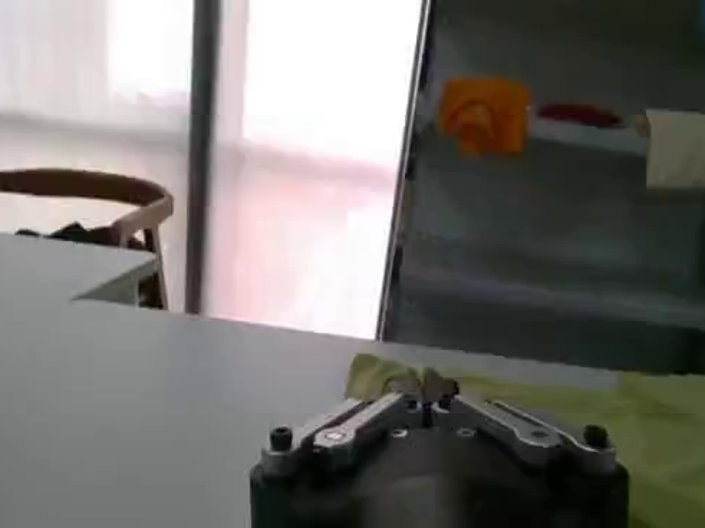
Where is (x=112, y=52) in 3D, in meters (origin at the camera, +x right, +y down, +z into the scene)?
(-0.775, -0.689, 1.617)

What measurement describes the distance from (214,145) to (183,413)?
1412 millimetres

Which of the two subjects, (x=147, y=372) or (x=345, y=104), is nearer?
(x=147, y=372)

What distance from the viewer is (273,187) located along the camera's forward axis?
5.359ft

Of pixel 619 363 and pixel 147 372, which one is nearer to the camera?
pixel 147 372

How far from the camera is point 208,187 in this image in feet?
5.465

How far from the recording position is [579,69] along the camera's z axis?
49.89 inches

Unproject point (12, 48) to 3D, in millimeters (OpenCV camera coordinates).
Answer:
(-1099, -702, 1648)

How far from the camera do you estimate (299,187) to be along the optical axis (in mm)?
1617

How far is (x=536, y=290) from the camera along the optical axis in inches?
40.15

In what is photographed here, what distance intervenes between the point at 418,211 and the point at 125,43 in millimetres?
1105

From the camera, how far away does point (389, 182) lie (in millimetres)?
1556

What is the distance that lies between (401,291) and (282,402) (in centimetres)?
104.5

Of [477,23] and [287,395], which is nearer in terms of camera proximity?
[287,395]

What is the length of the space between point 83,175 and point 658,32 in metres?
1.760

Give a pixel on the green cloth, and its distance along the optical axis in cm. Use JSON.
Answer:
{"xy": [681, 432], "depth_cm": 39.4}

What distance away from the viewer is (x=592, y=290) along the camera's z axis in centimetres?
107.3

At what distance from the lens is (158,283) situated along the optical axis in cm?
150.0
